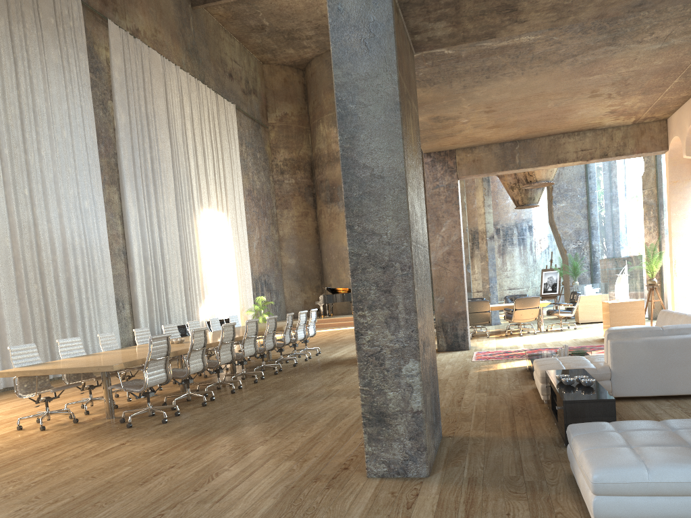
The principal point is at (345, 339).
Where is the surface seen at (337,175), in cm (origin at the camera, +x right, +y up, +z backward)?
(-36, 709, -2560)

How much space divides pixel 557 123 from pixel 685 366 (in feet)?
18.9

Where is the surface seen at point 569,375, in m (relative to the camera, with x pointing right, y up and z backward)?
(2.12, -0.34, -5.59)

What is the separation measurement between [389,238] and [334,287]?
888 inches

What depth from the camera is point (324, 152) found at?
26.0 meters

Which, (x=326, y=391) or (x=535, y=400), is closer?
(x=535, y=400)

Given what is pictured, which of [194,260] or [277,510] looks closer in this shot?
[277,510]

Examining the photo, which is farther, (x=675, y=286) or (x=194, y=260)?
(x=194, y=260)

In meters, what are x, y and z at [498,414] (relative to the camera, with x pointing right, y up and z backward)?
(1.51, -0.74, -5.86)

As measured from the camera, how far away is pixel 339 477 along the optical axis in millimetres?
4282

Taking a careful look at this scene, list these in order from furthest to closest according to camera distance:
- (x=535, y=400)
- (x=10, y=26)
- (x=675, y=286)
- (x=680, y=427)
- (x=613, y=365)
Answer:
(x=10, y=26) > (x=675, y=286) > (x=535, y=400) > (x=613, y=365) > (x=680, y=427)

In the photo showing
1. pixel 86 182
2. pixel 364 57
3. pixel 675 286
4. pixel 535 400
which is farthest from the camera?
pixel 86 182

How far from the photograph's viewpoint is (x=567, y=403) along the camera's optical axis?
450 cm

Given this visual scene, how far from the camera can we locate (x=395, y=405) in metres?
4.13

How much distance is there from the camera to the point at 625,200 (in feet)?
87.3

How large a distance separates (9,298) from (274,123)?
17.6 m

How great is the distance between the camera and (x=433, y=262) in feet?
37.9

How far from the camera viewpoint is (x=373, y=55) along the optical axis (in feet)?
12.9

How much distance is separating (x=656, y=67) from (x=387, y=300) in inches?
237

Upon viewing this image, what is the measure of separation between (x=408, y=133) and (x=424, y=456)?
2.29 meters

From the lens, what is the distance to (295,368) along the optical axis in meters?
11.0

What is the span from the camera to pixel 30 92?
12.2m

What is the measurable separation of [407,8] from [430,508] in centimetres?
337
